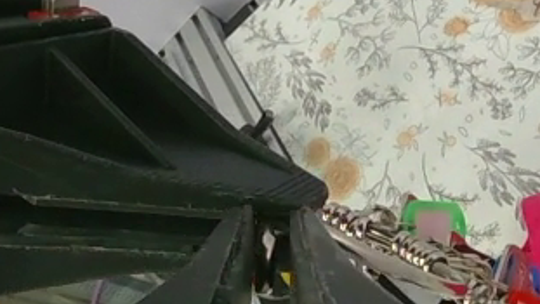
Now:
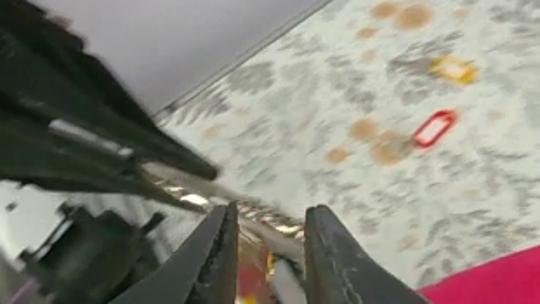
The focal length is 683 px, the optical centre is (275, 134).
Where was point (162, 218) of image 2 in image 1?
[271, 119]
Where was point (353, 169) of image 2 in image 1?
[477, 41]
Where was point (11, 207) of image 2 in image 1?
hidden
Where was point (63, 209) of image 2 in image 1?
hidden
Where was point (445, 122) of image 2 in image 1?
out of view
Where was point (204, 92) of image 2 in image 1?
out of view
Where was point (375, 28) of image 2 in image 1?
out of view
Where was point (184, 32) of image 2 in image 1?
out of view
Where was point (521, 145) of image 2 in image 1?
out of view
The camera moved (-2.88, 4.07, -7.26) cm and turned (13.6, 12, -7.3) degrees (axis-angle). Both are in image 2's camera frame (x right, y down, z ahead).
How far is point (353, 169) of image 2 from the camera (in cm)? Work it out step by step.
Match in image 1: (477, 41)
Lens distortion: small
Without the rotation = (477, 41) rotated by (-13.6, -12, 7.3) degrees = (328, 221)
Parallax in y = 221 - 169 = 52 px
Pixels from centre = 221 - 134 = 87 px
Depth = (focal length * move down - pixels from centre * move ahead) / parallax = (683 * 4.07 - 87 * (-7.26)) / 52 = (2779.81 - (-631.62)) / 52 = 3411.43 / 52 = 65.6 cm
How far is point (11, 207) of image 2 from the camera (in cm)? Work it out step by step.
Match in image 1: hidden, so can't triangulate
Depth ~ 52.2 cm
